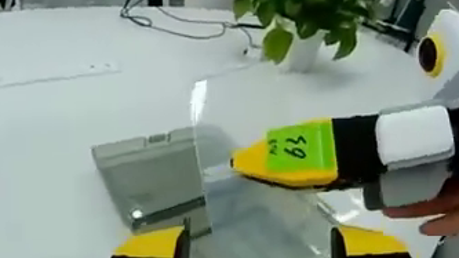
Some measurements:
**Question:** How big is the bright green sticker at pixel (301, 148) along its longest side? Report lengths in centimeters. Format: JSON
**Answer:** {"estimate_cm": 2.8}

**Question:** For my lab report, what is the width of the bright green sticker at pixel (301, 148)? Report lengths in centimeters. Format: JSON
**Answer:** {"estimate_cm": 1.9}

